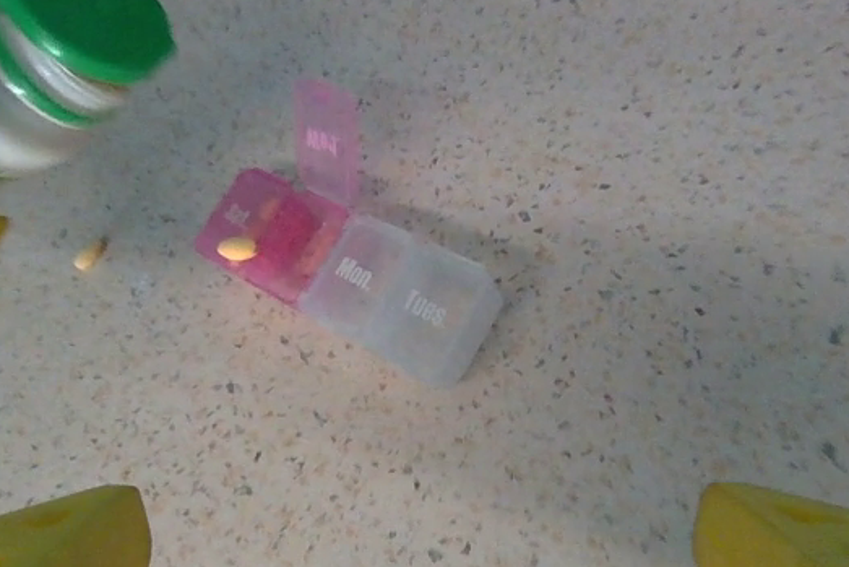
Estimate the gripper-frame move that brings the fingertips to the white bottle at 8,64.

96 mm left / 53 mm up / 86 mm forward.

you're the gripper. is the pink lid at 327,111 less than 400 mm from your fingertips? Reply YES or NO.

YES.

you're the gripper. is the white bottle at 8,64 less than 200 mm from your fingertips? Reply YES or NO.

YES.

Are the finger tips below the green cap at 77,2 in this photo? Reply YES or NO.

YES.

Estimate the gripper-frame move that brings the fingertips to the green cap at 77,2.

82 mm left / 65 mm up / 97 mm forward.

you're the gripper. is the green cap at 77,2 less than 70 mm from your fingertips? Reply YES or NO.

NO.

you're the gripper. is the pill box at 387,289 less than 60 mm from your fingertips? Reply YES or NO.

NO.

